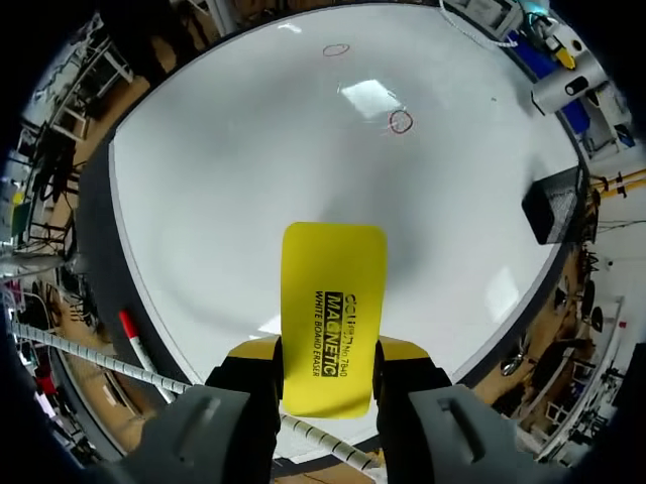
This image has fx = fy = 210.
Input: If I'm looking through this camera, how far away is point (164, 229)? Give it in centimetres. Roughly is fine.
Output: The camera is 18 cm from point (164, 229).
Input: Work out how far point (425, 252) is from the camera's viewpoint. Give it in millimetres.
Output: The depth is 180 mm.
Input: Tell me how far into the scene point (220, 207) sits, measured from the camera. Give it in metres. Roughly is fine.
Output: The depth is 0.18 m.
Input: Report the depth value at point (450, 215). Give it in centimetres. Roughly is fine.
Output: It's 18 cm away.
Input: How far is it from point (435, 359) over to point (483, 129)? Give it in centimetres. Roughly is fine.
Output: Roughly 29 cm in a straight line.
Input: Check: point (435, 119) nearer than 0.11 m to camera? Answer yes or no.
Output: no
